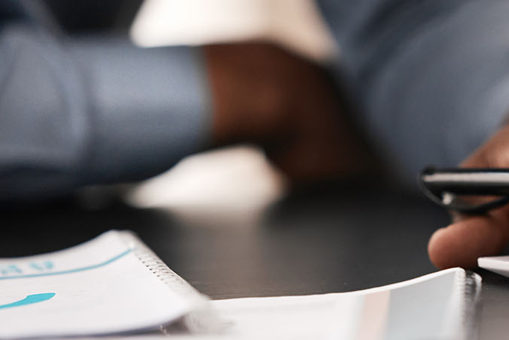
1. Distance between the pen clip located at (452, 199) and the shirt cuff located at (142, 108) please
About 44.7 cm.
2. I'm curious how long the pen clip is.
About 4.9 cm.
